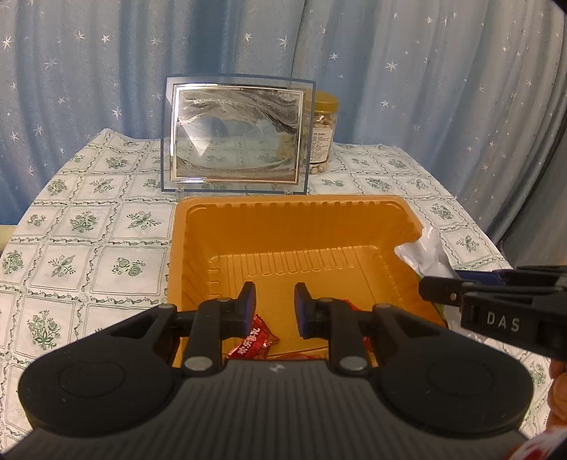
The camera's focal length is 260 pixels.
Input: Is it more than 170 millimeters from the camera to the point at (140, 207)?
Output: Yep.
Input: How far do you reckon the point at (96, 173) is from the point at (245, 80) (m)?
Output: 0.309
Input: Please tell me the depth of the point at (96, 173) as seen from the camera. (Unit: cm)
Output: 39.4
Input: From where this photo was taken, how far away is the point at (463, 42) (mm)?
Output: 499
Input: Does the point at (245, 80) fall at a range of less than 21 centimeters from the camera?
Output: Nope.
